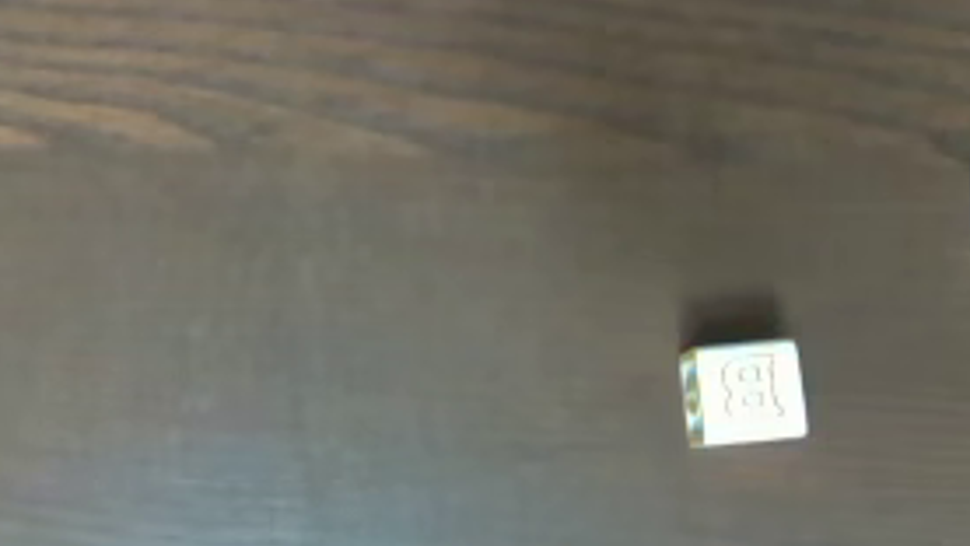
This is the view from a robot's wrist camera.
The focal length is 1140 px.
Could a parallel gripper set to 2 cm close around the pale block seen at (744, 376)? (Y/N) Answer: N
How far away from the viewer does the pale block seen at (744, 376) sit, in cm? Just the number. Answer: 34.0
